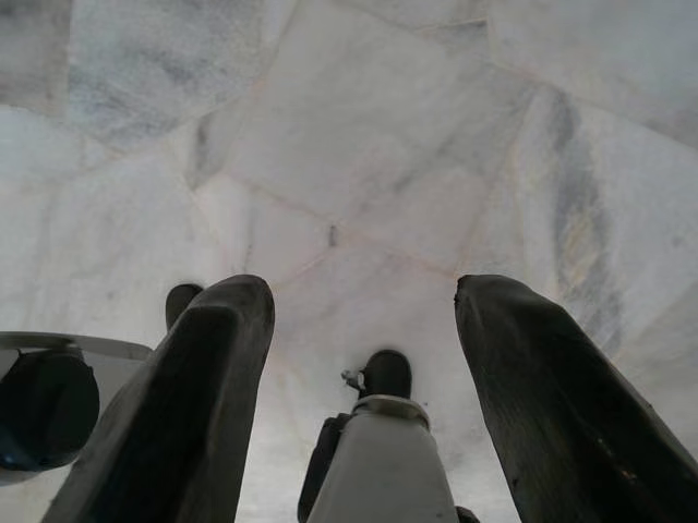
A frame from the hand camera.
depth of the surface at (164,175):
676 millimetres
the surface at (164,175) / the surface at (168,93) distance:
130 millimetres
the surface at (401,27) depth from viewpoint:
659 millimetres
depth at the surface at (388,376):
617 millimetres
